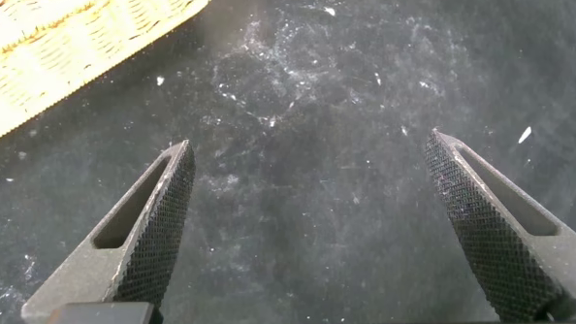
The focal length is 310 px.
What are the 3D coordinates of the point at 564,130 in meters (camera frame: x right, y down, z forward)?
(0.260, -0.030, 0.294)

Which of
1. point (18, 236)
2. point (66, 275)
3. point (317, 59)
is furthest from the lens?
point (317, 59)

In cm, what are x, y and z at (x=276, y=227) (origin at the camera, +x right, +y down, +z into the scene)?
(-0.8, 4.6, 22.2)

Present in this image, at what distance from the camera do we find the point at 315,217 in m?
0.229

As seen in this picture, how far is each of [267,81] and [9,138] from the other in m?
0.183

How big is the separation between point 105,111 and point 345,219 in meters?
0.191

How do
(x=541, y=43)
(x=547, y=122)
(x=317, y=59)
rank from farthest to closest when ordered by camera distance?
(x=541, y=43)
(x=547, y=122)
(x=317, y=59)

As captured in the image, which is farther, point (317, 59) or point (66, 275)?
point (317, 59)

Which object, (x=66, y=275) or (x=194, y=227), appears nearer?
(x=66, y=275)

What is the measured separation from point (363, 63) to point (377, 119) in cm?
5.3

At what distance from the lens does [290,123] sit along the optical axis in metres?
0.246

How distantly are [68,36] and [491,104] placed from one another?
1.104 ft

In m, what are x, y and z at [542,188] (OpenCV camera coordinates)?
(0.221, 0.023, 0.272)

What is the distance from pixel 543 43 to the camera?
31.9cm

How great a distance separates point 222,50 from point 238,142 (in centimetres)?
7.9

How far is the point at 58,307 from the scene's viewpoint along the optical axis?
6.1 cm

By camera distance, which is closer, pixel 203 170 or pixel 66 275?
pixel 66 275

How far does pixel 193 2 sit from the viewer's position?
0.814 ft

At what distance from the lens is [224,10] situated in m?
0.263

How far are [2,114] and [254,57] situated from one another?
174mm

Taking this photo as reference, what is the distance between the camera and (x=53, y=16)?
0.166m

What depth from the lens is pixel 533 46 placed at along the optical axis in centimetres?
31.6

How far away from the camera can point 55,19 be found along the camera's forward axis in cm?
16.8
